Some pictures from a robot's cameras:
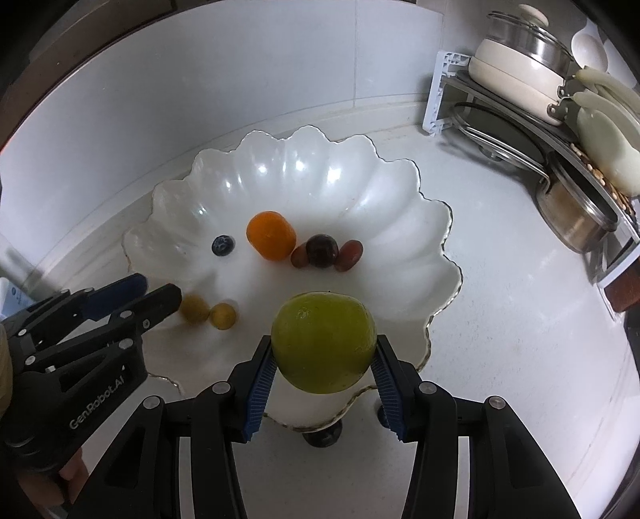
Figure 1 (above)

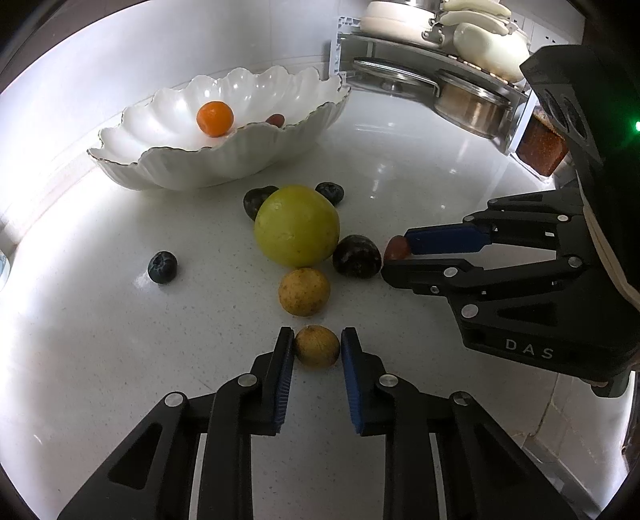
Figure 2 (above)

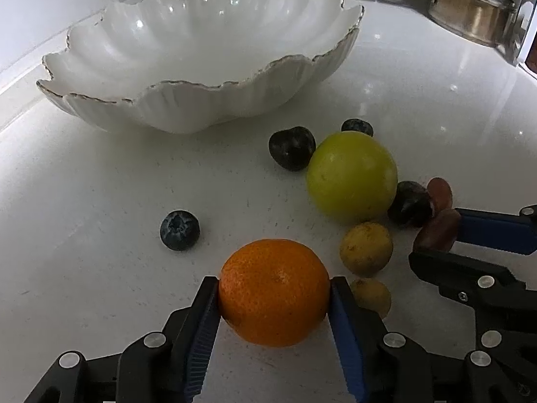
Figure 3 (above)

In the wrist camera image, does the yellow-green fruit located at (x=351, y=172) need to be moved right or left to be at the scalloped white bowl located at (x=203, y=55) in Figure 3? left
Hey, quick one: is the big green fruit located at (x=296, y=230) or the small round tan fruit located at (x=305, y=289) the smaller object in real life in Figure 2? the small round tan fruit
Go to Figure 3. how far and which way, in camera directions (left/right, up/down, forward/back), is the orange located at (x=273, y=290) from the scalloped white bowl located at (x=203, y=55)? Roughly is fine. right: 7 cm, down: 19 cm, back: 17 cm
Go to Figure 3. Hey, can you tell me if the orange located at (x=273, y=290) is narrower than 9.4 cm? yep
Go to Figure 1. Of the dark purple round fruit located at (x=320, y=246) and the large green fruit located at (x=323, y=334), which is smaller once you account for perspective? the dark purple round fruit
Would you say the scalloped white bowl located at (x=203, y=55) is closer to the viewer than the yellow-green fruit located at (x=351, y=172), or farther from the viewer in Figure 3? farther
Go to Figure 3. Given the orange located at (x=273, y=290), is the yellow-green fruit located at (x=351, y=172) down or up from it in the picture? up
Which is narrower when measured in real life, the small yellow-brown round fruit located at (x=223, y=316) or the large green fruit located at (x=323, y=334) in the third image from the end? the small yellow-brown round fruit
